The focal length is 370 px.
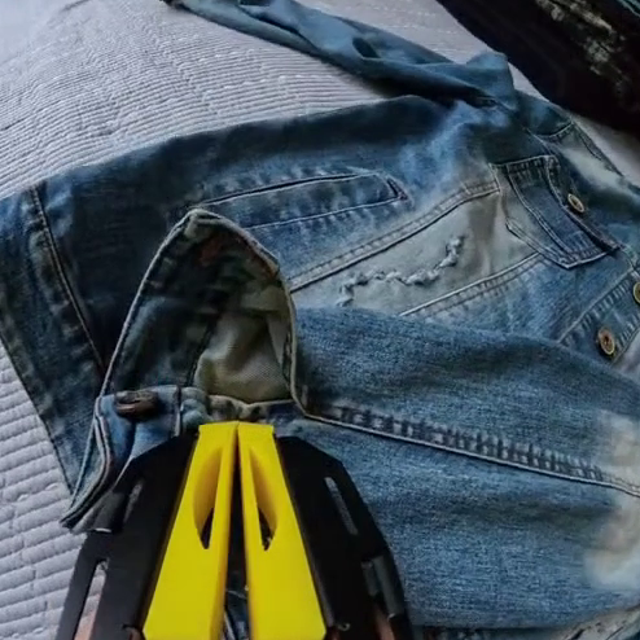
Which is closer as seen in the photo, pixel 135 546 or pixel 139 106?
pixel 135 546

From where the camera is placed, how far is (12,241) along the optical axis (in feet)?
0.475

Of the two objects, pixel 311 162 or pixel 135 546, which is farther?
pixel 311 162

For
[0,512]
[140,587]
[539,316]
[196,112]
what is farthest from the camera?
[196,112]

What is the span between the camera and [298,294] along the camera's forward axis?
215 mm

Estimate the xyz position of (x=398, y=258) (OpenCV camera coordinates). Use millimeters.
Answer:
(51, -41, 241)

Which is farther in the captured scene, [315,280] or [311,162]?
[311,162]

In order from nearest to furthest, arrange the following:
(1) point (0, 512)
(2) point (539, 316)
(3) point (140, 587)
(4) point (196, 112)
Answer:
1. (3) point (140, 587)
2. (1) point (0, 512)
3. (2) point (539, 316)
4. (4) point (196, 112)

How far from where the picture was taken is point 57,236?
160 millimetres

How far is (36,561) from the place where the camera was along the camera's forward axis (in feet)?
0.401

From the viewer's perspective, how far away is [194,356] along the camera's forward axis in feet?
0.550

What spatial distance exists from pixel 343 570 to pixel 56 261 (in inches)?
7.51

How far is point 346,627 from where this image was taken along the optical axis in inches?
2.05

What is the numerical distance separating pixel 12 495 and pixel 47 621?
0.246 feet

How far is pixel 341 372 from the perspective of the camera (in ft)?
0.632

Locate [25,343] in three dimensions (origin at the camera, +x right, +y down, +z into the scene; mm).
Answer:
(-147, 4, 145)

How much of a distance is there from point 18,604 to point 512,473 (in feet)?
0.959

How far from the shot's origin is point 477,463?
0.184 meters

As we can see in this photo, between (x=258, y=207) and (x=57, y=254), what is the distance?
0.128 metres

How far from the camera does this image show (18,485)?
0.139 metres

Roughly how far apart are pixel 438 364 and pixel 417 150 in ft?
0.659

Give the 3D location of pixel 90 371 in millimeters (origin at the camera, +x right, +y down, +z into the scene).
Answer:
(-117, 22, 162)

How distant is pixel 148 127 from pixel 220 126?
0.211 feet
